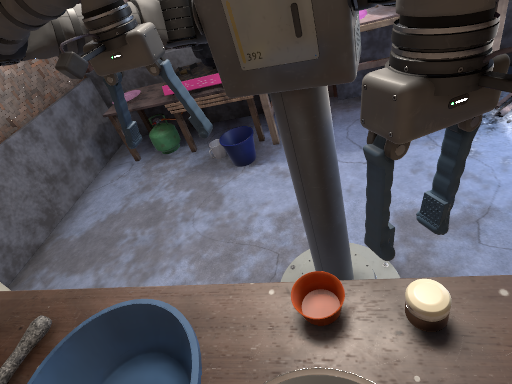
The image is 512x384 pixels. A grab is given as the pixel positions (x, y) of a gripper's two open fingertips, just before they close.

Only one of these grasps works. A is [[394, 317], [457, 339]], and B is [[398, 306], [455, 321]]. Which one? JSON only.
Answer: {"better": "B", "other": "slips"}

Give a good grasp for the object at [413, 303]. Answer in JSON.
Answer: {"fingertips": [[397, 298], [458, 313]]}

